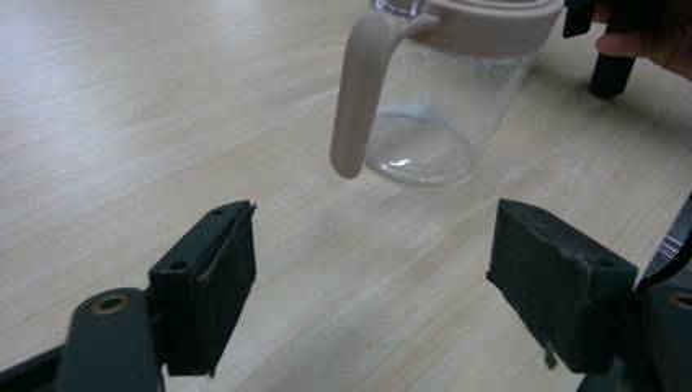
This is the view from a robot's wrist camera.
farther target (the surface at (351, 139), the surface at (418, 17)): surface at (351, 139)
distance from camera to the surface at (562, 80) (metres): 0.29
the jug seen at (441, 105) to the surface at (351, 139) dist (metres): 0.05
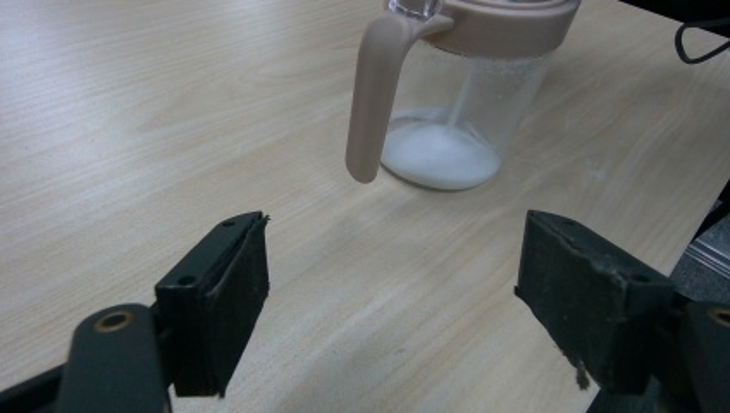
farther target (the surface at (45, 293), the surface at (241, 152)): surface at (241, 152)
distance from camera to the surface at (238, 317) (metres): 0.08
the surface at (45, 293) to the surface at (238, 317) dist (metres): 0.12
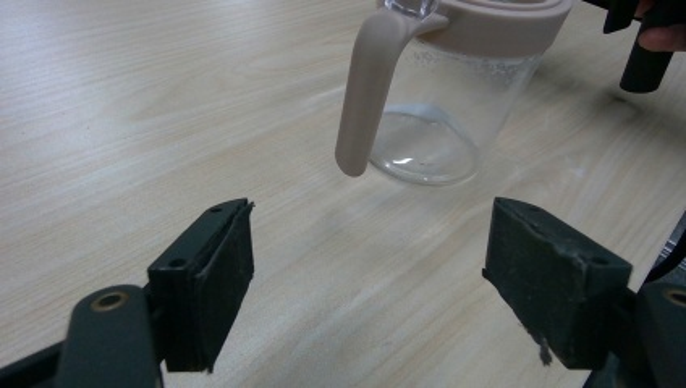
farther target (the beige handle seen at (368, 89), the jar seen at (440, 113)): jar
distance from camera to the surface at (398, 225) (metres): 0.17
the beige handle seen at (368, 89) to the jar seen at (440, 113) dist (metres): 0.05
